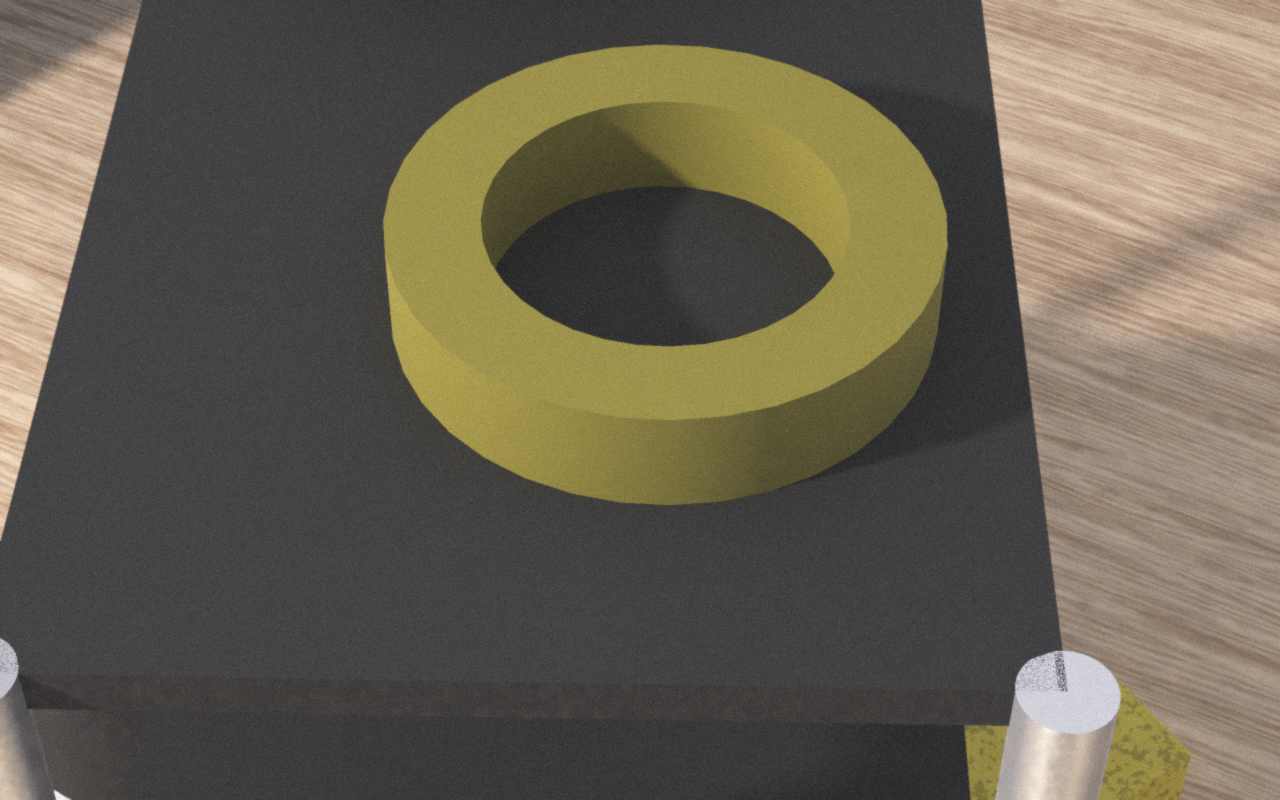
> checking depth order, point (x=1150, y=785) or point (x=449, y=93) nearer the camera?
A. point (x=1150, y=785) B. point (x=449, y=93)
B. point (x=449, y=93)
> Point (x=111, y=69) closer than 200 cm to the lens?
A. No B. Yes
B. Yes
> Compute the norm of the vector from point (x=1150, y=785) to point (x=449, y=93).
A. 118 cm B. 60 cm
B. 60 cm
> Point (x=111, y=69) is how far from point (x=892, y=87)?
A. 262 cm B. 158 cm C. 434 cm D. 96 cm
D. 96 cm
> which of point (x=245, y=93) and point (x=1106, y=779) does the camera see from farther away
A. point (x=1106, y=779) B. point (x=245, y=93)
A. point (x=1106, y=779)
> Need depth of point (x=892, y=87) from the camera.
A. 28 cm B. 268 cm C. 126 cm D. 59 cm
D. 59 cm
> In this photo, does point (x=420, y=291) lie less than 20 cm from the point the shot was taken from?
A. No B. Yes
A. No
